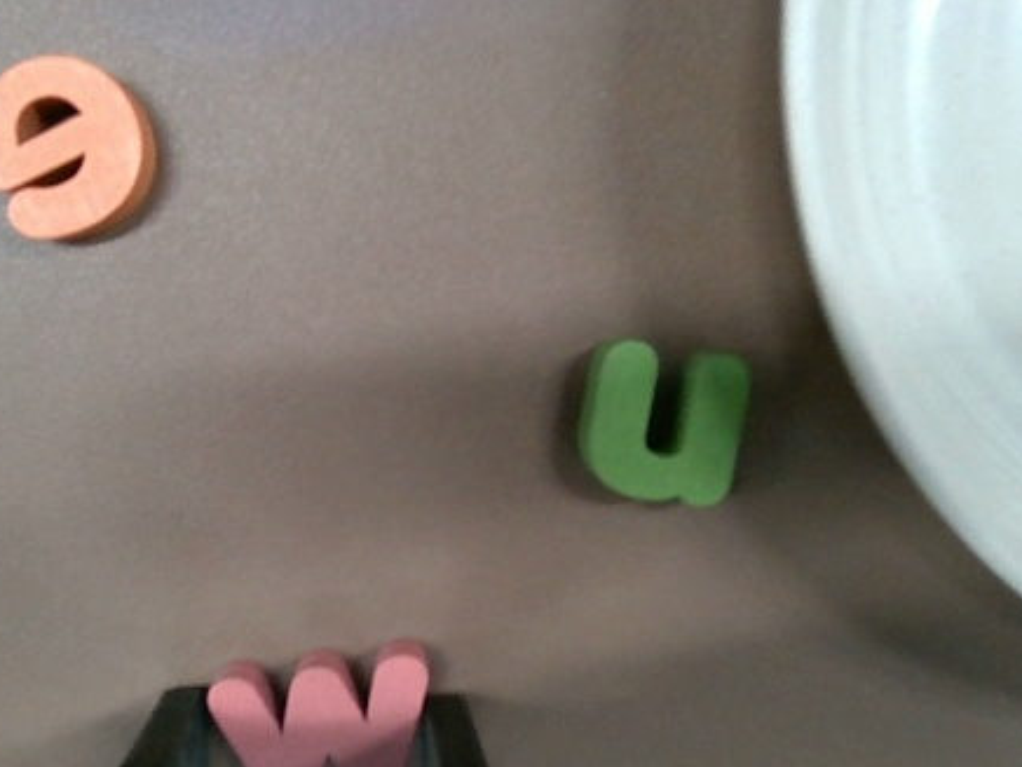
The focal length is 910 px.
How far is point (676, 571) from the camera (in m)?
0.15
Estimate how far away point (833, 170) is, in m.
0.12
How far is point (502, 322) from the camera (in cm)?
14.4
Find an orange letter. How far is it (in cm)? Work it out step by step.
Pixel: (62, 134)
Opposite edges: (32, 59), (94, 228)
Span in pixels = sqrt((94 - 32)^2 + (228 - 59)^2) = 180 px
Real span: about 2.6 cm
Depth = focal length * real span / span in pixels = 910 * 2.6 / 180 = 13.1 cm
